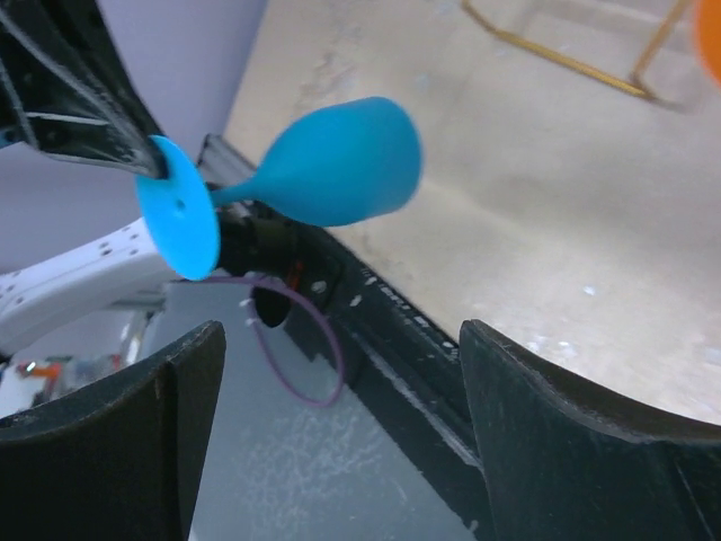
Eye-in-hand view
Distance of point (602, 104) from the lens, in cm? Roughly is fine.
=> 35 cm
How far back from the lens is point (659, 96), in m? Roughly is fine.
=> 0.33 m
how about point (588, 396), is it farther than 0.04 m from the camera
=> Yep
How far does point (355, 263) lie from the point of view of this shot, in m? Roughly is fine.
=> 0.51 m
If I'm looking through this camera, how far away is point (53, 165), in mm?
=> 654 mm
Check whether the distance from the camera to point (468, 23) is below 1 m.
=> Yep
